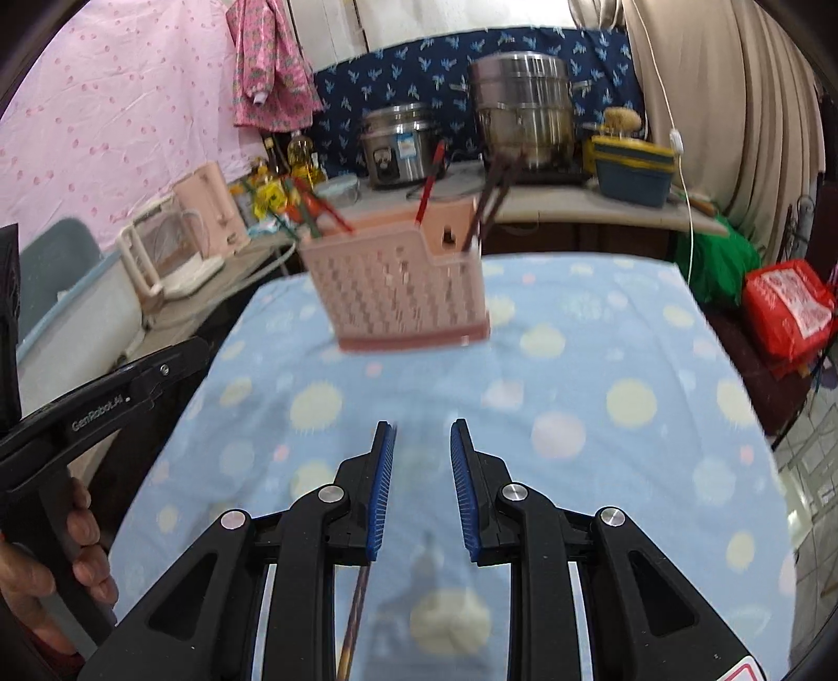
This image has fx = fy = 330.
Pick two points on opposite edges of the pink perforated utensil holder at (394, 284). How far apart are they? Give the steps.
Real span ≈ 15.9 cm
Edge pixels: (385, 211), (402, 349)
Apparent span = √((402 - 385)² + (349 - 211)²) = 139 px
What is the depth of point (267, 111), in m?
0.85
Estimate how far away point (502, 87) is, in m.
0.57
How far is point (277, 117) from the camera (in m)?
0.90
